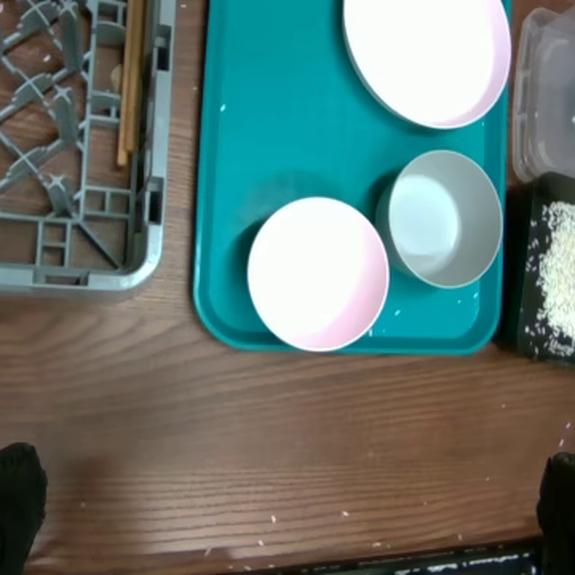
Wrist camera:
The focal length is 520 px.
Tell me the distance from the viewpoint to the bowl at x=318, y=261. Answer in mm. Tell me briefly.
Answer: The bowl at x=318, y=261 appears at a camera distance of 432 mm.
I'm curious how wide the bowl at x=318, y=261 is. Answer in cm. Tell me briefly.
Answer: A grasp on the bowl at x=318, y=261 requires a jaw opening of about 11.5 cm.
